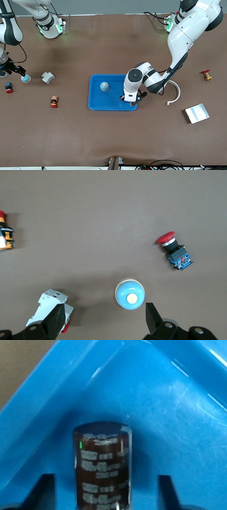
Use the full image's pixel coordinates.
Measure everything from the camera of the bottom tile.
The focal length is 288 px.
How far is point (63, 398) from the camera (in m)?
0.137
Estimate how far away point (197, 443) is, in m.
0.162
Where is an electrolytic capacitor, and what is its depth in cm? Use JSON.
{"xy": [103, 473], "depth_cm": 13.9}
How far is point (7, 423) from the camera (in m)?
0.126
